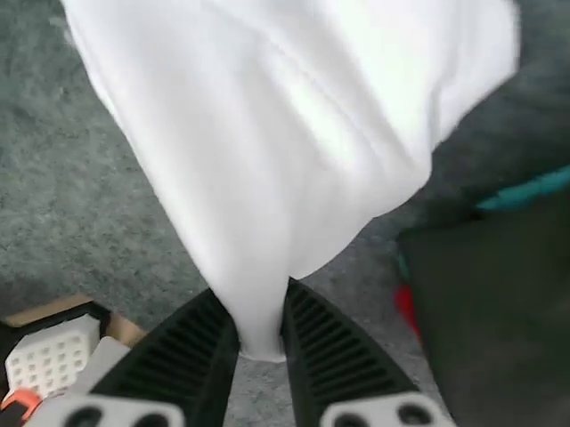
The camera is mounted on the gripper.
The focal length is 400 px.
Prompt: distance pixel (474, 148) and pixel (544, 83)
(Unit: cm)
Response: 4.4 centimetres or so.

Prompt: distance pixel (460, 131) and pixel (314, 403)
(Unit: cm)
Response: 17.8 centimetres or so.

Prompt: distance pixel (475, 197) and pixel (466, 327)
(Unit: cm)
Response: 7.5 centimetres or so.

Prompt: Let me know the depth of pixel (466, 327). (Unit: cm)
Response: I'd estimate 19.4 centimetres.

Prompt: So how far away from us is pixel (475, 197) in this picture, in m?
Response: That's 0.228 metres.

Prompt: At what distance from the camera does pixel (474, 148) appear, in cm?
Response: 21.7 centimetres from the camera.

